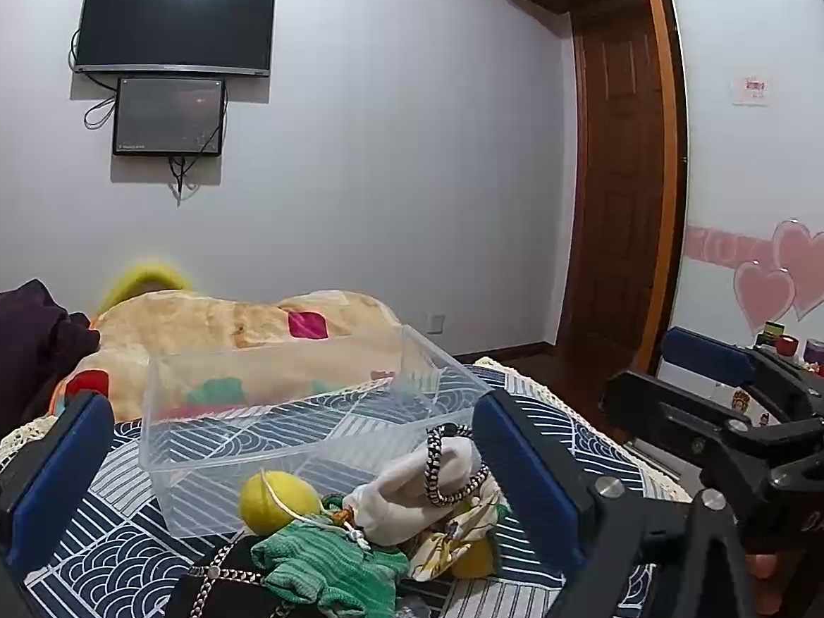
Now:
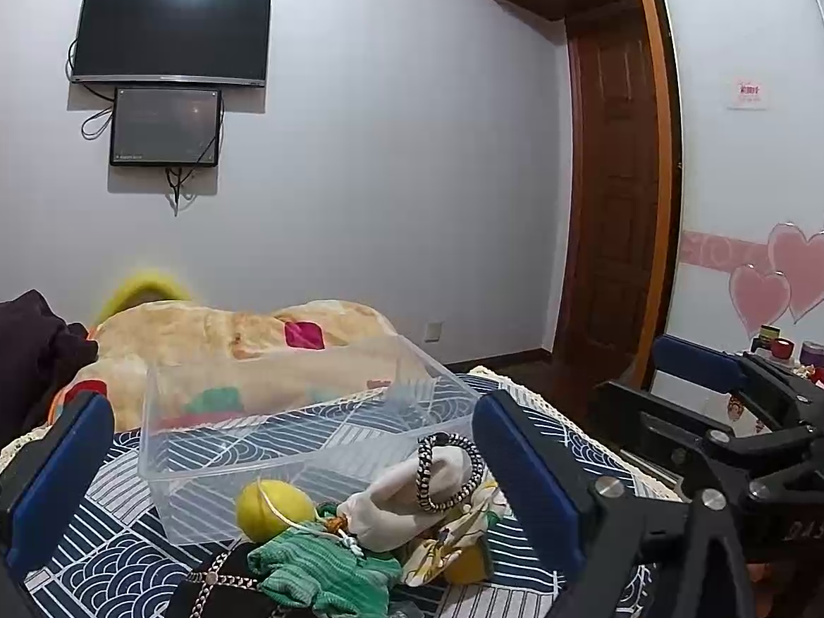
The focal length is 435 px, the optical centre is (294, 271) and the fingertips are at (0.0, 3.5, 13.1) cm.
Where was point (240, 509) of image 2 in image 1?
[244, 501]
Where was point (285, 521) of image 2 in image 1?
[289, 513]
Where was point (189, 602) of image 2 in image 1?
[190, 596]
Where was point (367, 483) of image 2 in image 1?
[373, 474]
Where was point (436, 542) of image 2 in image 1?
[445, 536]
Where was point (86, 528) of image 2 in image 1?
[86, 521]
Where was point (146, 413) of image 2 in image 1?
[148, 403]
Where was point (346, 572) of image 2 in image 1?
[352, 567]
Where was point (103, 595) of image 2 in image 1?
[102, 588]
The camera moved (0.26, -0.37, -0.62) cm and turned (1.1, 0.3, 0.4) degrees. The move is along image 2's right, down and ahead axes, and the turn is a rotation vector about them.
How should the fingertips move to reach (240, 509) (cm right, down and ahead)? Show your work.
Same point in image 1: (244, 501)
Lens distortion: too large to triangulate
Estimated depth ~ 22.9 cm
Right of the camera ~ -3.2 cm
Down from the camera ~ 14.1 cm
From the fingertips = (right, down, depth) - fingertips = (-3.2, 14.1, 22.9) - (0.0, 3.5, 13.1) = (-3.2, 10.6, 9.8) cm
Between the fingers? no
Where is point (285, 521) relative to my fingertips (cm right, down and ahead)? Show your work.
Same point in image 1: (289, 513)
Lens distortion: too large to triangulate
Estimated depth ~ 21.2 cm
Right of the camera ~ -0.5 cm
Down from the camera ~ 13.8 cm
From the fingertips = (right, down, depth) - fingertips = (-0.5, 13.8, 21.2) - (0.0, 3.5, 13.1) = (-0.5, 10.3, 8.1) cm
Between the fingers? no
